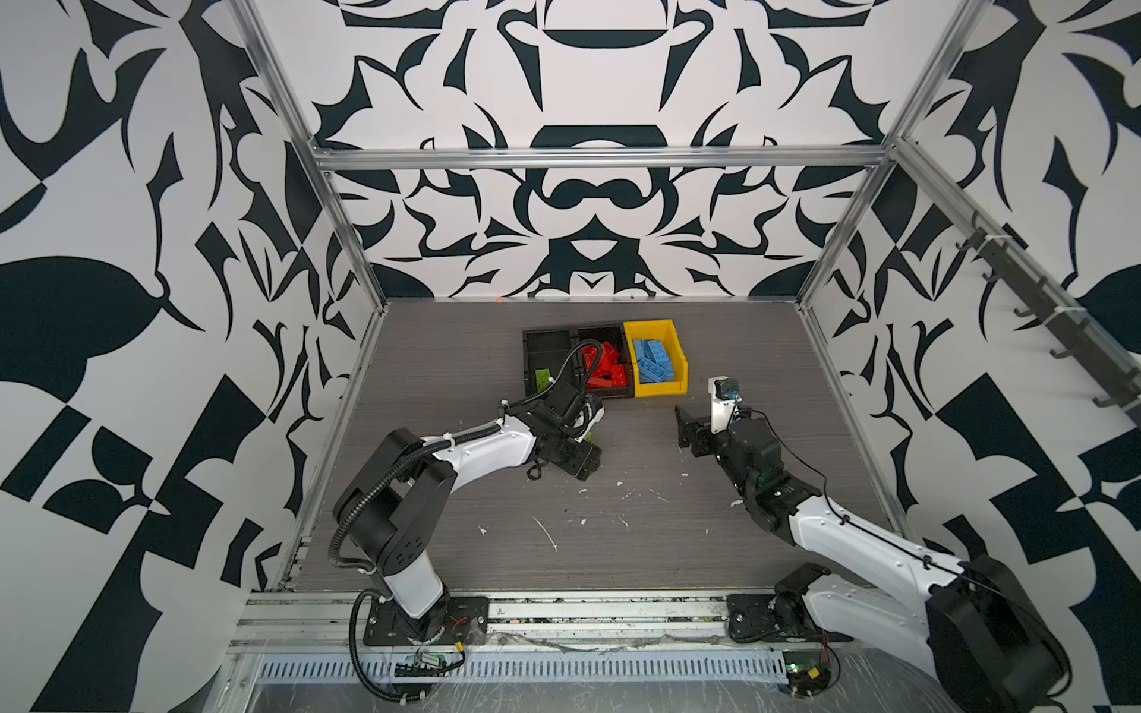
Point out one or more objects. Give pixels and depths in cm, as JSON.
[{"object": "blue lego", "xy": [655, 366], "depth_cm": 104.7}, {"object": "yellow bin", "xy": [661, 365], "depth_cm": 106.0}, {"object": "white cable duct", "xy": [689, 666], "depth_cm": 71.7}, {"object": "aluminium front rail", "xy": [267, 623], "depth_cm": 76.5}]
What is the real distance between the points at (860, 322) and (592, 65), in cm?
82.0
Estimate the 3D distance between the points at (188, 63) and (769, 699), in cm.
130.3
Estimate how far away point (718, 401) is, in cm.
73.8
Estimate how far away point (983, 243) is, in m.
0.71
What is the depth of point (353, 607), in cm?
70.7
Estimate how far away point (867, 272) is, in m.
1.04
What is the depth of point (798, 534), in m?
0.60
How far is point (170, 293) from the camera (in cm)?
62.4
